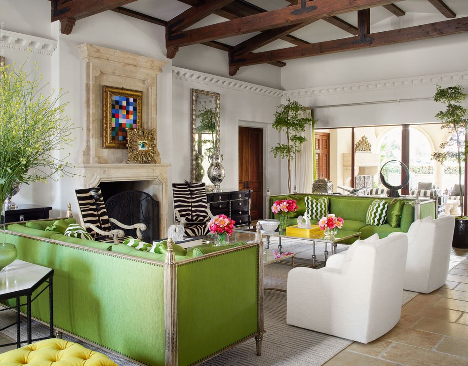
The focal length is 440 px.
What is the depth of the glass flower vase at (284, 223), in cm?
566.4
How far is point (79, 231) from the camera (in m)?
3.459
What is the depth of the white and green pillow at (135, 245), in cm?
297.1
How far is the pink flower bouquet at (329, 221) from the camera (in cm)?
512.5
